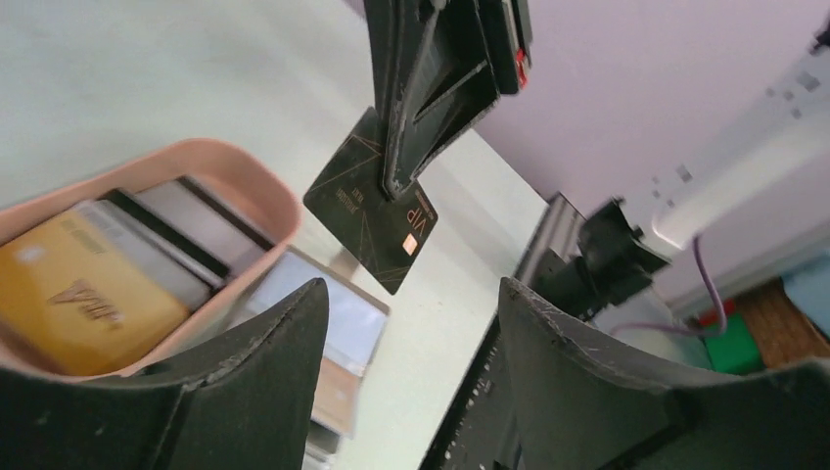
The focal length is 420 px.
To grasp the card holder at (206, 159), the jaws have to slide left.
The lateral offset of the black credit card at (382, 229) from the gripper fingertips is 1.5 cm left.
The estimated depth of the card holder at (206, 159) from the camera is 31.5 cm.
